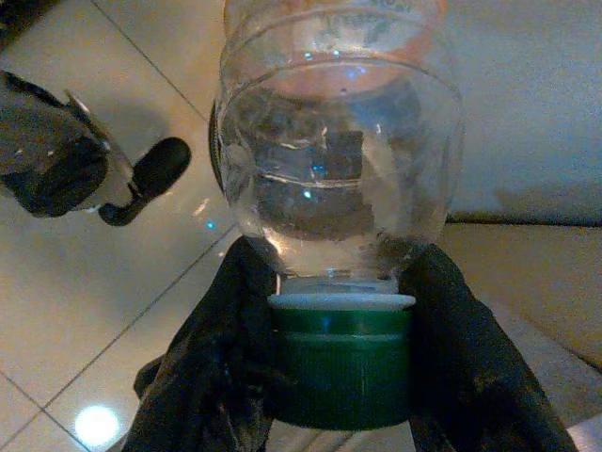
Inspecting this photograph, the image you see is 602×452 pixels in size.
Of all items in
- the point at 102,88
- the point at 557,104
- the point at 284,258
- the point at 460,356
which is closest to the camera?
the point at 460,356

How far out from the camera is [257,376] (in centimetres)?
6.4

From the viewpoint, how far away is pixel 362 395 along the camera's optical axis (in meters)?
0.063

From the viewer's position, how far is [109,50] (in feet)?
1.975

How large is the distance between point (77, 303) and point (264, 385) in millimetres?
691

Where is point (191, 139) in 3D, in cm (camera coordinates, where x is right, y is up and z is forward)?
(-18.6, 13.9, 64.2)

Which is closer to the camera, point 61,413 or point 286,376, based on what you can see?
point 286,376

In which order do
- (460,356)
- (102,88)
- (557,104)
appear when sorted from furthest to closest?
1. (102,88)
2. (557,104)
3. (460,356)

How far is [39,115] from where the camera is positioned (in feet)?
0.957

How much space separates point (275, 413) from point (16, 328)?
28.38 inches

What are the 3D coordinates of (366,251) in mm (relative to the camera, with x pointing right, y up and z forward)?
(13, -6, 79)

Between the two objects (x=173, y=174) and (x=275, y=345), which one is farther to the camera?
(x=173, y=174)

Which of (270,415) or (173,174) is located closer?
(270,415)

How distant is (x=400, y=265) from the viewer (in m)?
0.078

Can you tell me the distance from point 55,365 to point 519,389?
76.9 cm

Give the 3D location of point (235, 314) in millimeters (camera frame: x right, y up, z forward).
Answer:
(-12, -16, 66)

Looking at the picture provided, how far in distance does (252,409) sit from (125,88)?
658 mm

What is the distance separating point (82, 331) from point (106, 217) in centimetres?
21.9

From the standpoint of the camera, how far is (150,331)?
70.4cm

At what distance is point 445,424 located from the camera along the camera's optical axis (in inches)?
2.41

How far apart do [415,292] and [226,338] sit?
36mm

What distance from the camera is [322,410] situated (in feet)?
0.208

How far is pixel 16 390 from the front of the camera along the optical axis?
0.633 m
